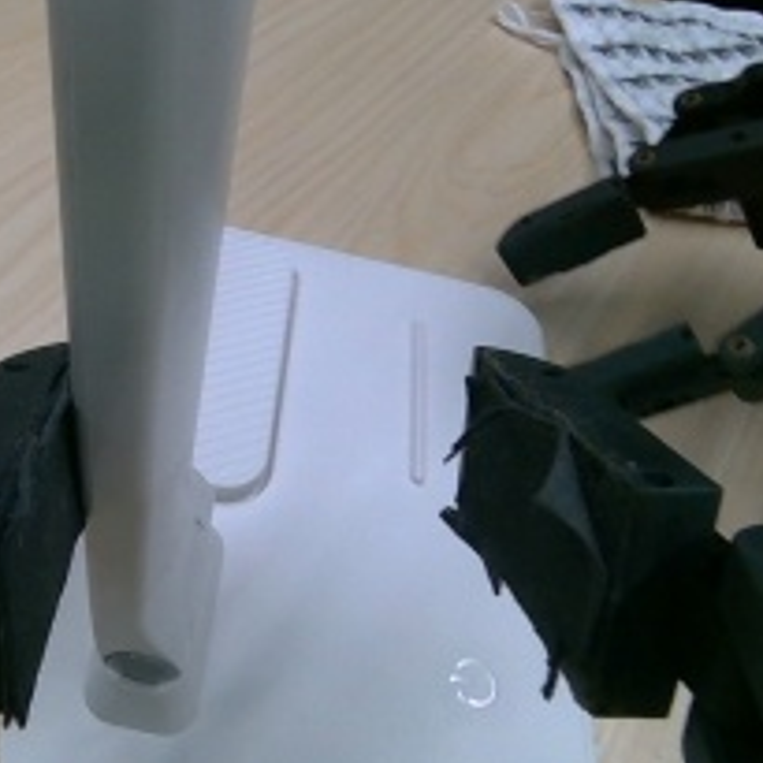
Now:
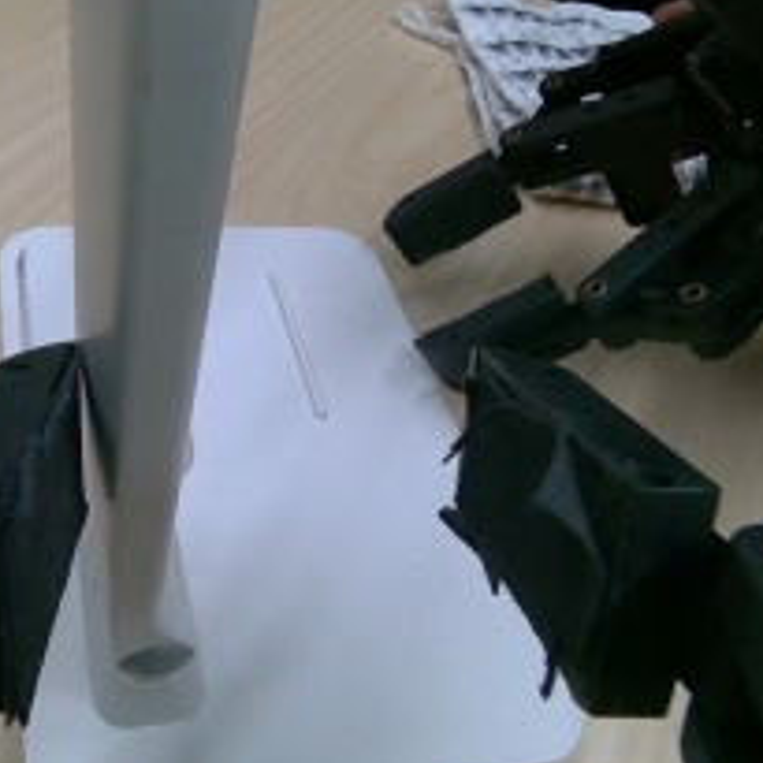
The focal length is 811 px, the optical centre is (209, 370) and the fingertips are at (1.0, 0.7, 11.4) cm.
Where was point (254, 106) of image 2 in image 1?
[348, 111]
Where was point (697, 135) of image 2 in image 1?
out of view
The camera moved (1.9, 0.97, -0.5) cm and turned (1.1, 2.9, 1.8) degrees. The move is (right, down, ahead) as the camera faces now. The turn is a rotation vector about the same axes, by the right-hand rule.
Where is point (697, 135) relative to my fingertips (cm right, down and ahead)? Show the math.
Match in image 1: out of view, so can't triangulate
Depth ≈ 21.9 cm
Right of the camera = (x - centre x) * depth / focal length = (697 - 209) * 21.9 / 811 = 13.2 cm
Down from the camera = (y - centre y) * depth / focal length = (135 - 370) * 21.9 / 811 = -6.3 cm
From the fingertips = (right, down, depth) - fingertips = (13.2, -6.3, 21.9) - (1.0, 0.7, 11.4) = (12.2, -7.0, 10.5) cm
Between the fingers? no
